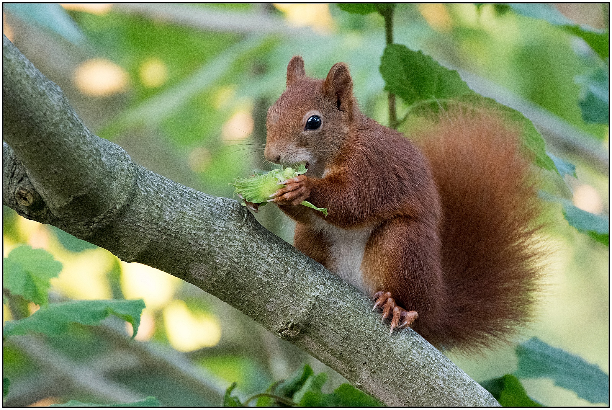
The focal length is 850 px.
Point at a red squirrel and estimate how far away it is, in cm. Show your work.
Position in the image: (411, 210)
Endpoints: (277, 102), (531, 305)
Size in the image = √((531 - 277)² + (305 - 102)²) = 325 px
True size ≈ 17.2 cm
Distance = focal length × true size / size in the image = 850 × 17.2 / 325 = 45.0 cm
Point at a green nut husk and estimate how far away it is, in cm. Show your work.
Position in the image: (267, 186)
Endpoints: (231, 185), (326, 208)
Size in the image = √((326 - 231)² + (208 - 185)²) = 98 px
True size ≈ 4.3 cm
Distance = focal length × true size / size in the image = 850 × 4.3 / 98 = 37.3 cm
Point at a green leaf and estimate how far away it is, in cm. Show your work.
Position in the image: (450, 90)
Endpoints: (382, 57), (560, 171)
Size in the image = √((560 - 382)² + (171 - 57)²) = 211 px
True size ≈ 11.3 cm
Distance = focal length × true size / size in the image = 850 × 11.3 / 211 = 45.5 cm
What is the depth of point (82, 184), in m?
0.324
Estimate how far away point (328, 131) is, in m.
0.445
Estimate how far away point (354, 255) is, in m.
0.444
